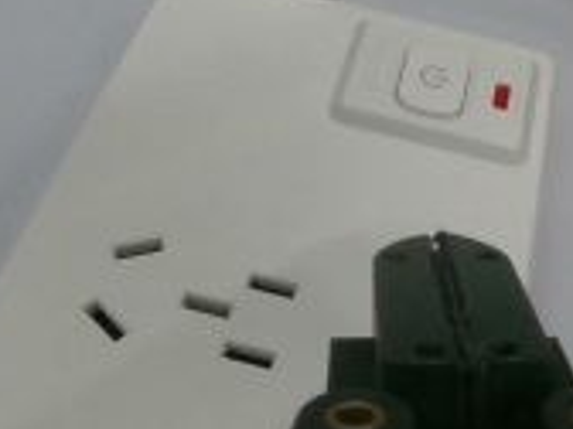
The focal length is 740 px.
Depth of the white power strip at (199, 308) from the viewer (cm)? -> approx. 11.9 cm
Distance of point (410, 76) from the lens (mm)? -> approx. 143 mm
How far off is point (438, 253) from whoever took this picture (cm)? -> approx. 9.9 cm
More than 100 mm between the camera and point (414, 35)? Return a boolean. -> true
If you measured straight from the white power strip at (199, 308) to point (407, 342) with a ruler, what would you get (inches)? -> approx. 1.9 in
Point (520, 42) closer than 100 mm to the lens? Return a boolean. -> false
